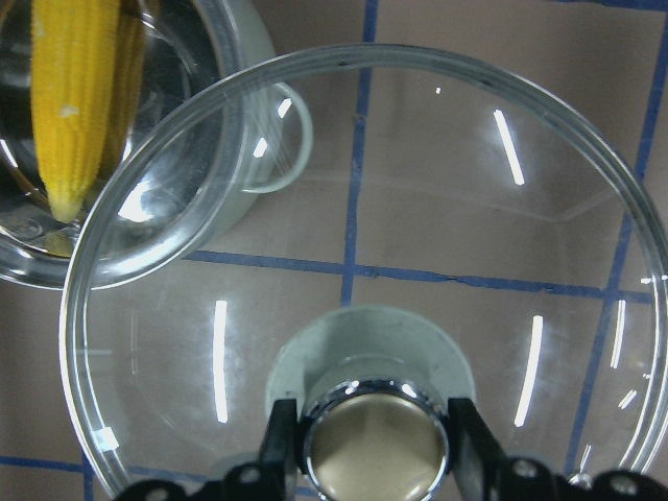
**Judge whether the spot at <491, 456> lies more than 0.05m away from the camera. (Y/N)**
Y

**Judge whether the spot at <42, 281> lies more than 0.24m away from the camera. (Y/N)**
Y

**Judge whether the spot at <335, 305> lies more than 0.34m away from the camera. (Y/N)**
Y

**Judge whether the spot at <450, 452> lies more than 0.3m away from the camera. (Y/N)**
N

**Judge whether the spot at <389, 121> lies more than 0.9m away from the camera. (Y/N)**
N

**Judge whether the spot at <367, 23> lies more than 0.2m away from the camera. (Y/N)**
Y

